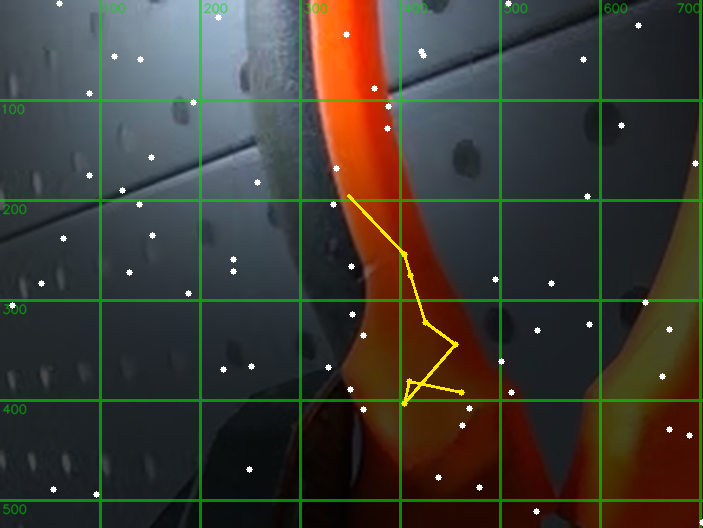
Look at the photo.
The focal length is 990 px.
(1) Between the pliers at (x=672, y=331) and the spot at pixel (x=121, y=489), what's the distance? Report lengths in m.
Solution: approx 0.197 m
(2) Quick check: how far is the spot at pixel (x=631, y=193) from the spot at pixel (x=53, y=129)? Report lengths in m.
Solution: About 0.160 m.
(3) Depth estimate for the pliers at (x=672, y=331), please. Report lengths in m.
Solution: Maybe 0.082 m.
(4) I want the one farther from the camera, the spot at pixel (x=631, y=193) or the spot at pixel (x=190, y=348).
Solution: The spot at pixel (x=190, y=348) is further.
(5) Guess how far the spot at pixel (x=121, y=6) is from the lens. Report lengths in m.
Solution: Looks like 0.210 m.
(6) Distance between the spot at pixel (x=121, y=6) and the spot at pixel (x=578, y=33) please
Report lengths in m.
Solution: It comes to 0.115 m.
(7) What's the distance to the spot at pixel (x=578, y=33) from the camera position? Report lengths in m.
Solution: 0.126 m, roughly.
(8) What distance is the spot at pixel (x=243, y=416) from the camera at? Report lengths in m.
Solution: Roughly 0.085 m from the viewpoint.
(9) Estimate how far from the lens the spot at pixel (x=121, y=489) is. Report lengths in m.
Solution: Somewhere near 0.252 m.
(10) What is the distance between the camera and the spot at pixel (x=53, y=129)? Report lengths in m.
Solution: It's about 0.242 m away.
